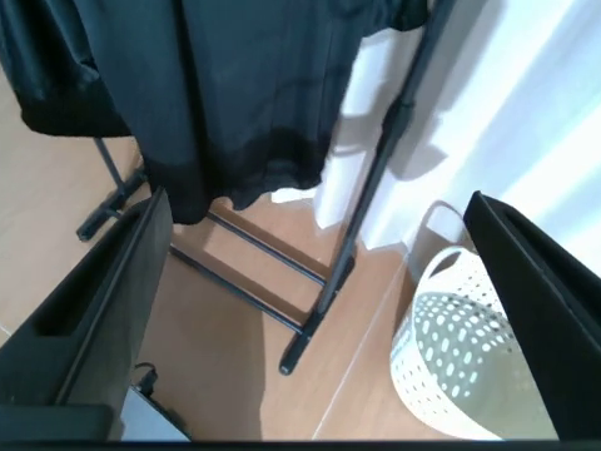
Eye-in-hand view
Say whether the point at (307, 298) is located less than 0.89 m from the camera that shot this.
nope

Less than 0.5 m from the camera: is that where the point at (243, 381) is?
nope

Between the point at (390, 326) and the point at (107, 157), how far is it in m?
Looks like 0.99 m.

